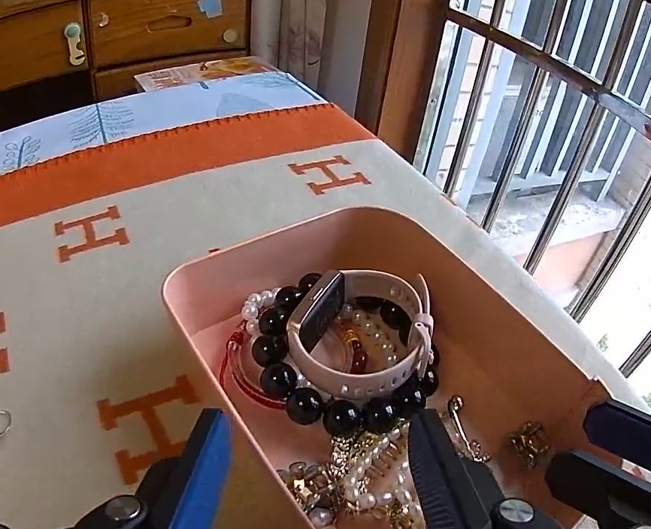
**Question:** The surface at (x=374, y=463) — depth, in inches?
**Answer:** The camera is 6.6 inches from the surface at (x=374, y=463).

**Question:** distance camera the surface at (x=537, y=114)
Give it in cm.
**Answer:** Around 64.0 centimeters.

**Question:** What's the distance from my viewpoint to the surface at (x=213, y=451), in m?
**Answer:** About 0.100 meters from the camera.

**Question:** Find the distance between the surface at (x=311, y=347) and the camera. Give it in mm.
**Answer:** It's roughly 201 millimeters from the lens.

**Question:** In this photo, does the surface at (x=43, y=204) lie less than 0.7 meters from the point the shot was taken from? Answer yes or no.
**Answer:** Yes.

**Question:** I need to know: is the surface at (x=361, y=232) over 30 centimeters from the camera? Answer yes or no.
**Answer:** No.

